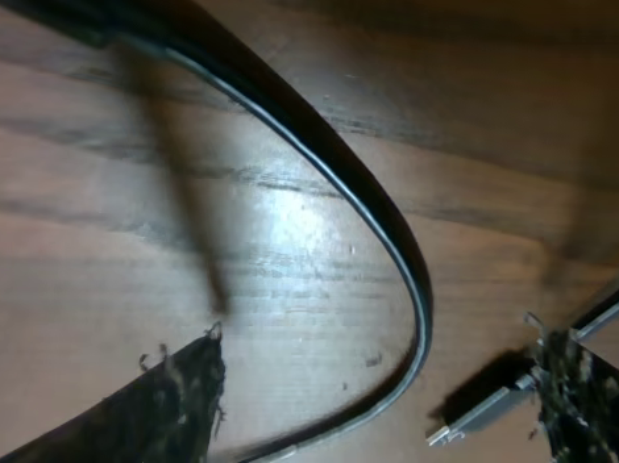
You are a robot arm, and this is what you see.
What up/down adjustment of the end effector, in its own frame, centers it on the small plug @ (497, 389), in centimetres? Count down as positive.
Answer: 2.9
Right or left: which way to slide the gripper toward the small plug @ (497, 389)?
Answer: right
How much more must the gripper move forward for its fingers to be level with the small plug @ (497, 389), in centimetres?
Answer: 2.6
